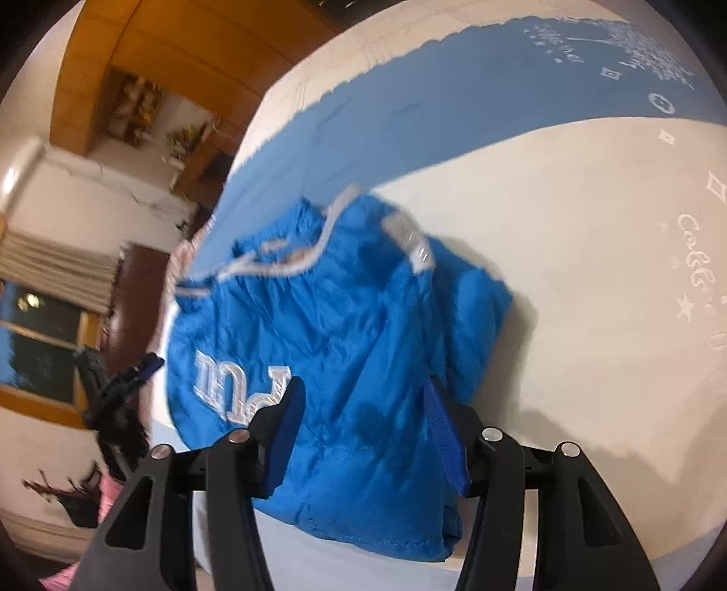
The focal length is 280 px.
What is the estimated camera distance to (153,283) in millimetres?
2001

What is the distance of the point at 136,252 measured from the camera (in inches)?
74.04

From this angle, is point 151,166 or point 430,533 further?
point 151,166

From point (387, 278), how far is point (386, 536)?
14.8 cm

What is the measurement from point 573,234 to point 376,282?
0.445ft

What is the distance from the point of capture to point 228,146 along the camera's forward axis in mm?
1874

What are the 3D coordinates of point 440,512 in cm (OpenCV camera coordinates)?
(4.2, 11.1, 11.8)

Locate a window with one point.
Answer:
[36,336]

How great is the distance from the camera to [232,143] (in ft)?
6.072

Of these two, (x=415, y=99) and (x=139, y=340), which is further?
(x=139, y=340)

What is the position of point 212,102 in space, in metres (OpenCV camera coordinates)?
(-1.121, -1.517, 1.414)

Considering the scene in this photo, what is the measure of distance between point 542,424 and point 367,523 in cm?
11.5

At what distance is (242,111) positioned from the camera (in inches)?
61.20

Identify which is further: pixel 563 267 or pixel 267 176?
pixel 267 176

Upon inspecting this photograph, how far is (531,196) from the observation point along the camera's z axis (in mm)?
163

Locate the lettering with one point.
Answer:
(236, 386)

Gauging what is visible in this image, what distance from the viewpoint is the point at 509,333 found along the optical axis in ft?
0.514

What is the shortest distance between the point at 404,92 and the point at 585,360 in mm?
346

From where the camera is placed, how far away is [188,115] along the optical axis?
1.886 metres
